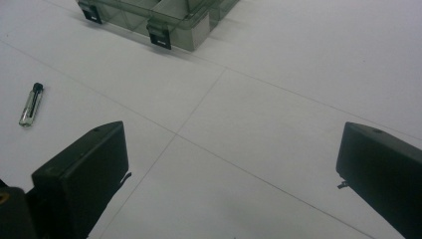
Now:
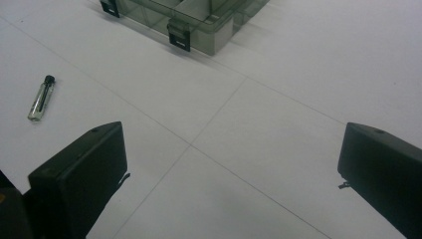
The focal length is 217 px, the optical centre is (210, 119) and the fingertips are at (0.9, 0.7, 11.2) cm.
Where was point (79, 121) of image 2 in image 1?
[69, 123]
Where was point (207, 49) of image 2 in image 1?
[187, 45]
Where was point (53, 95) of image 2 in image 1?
[42, 101]
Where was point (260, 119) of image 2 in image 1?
[241, 105]
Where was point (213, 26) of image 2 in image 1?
[189, 22]
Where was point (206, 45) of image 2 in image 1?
[185, 41]
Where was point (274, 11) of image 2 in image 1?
[248, 5]
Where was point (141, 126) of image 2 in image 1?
[128, 122]
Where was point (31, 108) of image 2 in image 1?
[21, 114]
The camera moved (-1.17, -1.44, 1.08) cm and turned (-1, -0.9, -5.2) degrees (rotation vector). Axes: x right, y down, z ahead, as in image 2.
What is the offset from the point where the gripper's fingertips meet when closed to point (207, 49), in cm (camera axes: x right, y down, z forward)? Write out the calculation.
In image 1: (187, 45)
Lens distortion: small
With the camera's turn undone = (187, 45) rotated by (1, 0.9, 5.2) degrees = (197, 39)
Parallax in x = 197 - 207 = -10 px
Pixels from centre = 197 - 210 = -13 px
Depth = (focal length * move right - pixels from centre * move ahead) / parallax = (217 * (-1.17) - (-13) * 1.08) / (-10) = (-253.89 - (-14.04)) / (-10) = -239.85 / (-10) = 24.0 cm
Right of the camera = (x - centre x) * depth / focal length = (207 - 210) * 24.0 / 217 = -0.3 cm
Down from the camera = (y - centre y) * depth / focal length = (49 - 119) * 24.0 / 217 = -7.7 cm
From the fingertips = (right, down, depth) - fingertips = (-0.3, -7.7, 24.0) - (0.9, 0.7, 11.2) = (-1.2, -8.4, 12.8) cm
Between the fingers? no
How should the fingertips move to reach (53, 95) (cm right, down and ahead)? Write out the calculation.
In image 1: (42, 101)
Lens distortion: small
With the camera's turn undone = (42, 101) rotated by (1, 0.9, 5.2) degrees = (49, 83)
Parallax in y = 83 - 95 = -12 px
Pixels from centre = 83 - 119 = -36 px
Depth = (focal length * move down - pixels from centre * move ahead) / parallax = (217 * (-1.44) - (-36) * 1.08) / (-12) = (-312.48 - (-38.88)) / (-12) = -273.6 / (-12) = 22.8 cm
Right of the camera: about -16.7 cm
Down from the camera: about -2.5 cm
From the fingertips = (right, down, depth) - fingertips = (-16.7, -2.5, 22.8) - (0.9, 0.7, 11.2) = (-17.6, -3.2, 11.6) cm
Between the fingers? no
